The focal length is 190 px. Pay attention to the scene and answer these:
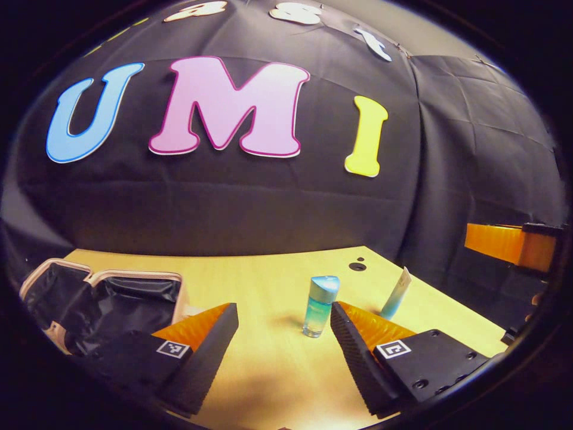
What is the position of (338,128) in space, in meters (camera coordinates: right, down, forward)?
(0.148, -0.281, 0.484)

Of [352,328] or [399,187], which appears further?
[399,187]

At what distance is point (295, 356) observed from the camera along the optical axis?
0.786 feet

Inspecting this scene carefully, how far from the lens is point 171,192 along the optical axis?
0.401m

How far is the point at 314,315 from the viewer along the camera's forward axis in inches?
10.25

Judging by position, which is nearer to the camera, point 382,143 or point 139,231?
point 139,231

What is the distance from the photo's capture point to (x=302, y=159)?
0.483m

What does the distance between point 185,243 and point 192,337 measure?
46.6 cm

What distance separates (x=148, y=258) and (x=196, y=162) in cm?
36.6

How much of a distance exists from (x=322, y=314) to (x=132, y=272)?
38.3cm

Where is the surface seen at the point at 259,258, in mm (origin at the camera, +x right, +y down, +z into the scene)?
(-83, 151, 569)

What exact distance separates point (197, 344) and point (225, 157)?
423mm

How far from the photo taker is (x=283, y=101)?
1.302 feet

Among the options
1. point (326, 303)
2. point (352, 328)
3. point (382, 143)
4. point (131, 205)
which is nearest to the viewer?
point (352, 328)

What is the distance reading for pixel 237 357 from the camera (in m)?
0.224

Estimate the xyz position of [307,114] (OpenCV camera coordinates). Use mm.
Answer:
(56, -298, 438)

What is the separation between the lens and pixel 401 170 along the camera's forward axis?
62.4 cm

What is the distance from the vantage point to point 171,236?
459 millimetres

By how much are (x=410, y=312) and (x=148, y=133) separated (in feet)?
2.612

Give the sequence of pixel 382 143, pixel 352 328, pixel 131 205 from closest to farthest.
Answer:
pixel 352 328, pixel 131 205, pixel 382 143

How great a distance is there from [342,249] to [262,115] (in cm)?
55.9

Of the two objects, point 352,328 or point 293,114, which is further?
point 293,114

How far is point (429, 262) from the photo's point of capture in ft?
2.138
